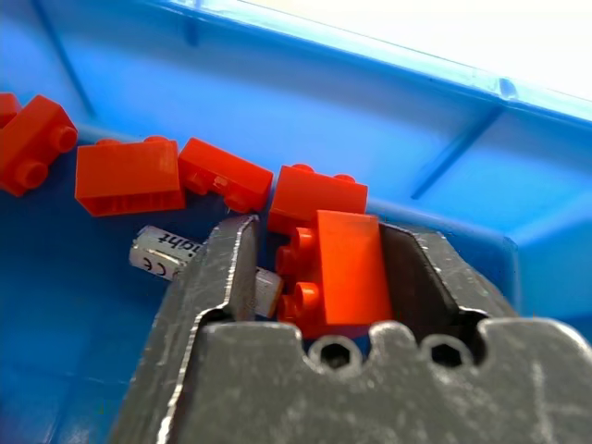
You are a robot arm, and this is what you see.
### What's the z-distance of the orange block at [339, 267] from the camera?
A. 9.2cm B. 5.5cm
A

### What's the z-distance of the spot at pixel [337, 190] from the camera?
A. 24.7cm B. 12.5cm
B

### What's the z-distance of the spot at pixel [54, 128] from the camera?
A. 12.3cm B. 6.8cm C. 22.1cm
A

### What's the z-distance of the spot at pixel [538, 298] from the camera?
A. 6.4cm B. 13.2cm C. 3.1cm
B

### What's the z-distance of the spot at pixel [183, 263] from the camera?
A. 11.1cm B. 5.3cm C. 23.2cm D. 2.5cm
A

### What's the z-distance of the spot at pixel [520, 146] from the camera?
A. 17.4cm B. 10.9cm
B

